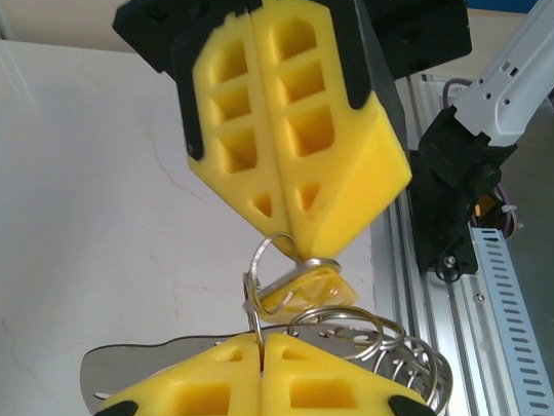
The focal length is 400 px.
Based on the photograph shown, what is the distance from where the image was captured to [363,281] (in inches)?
18.68

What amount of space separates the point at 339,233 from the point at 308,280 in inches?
0.57

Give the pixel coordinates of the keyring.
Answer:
(259, 269)

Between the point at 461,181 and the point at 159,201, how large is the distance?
0.364m

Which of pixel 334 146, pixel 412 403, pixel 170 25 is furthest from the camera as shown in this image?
pixel 170 25

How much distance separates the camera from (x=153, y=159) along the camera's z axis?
566 millimetres

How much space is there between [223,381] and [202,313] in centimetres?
38.2

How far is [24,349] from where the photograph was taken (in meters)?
0.396

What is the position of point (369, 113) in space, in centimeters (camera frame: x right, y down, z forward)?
(2.0, -2.0, 8.7)

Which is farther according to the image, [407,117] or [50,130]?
[407,117]

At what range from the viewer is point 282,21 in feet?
0.320

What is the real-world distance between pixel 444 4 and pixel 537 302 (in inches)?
18.53

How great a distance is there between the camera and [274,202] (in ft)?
0.316

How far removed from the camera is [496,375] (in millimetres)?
426

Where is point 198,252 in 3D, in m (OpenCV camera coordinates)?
(-0.095, 0.053, 0.482)

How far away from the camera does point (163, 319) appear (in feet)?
1.404

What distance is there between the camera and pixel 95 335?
1.351 feet

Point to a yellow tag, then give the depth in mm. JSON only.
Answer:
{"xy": [317, 289], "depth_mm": 105}
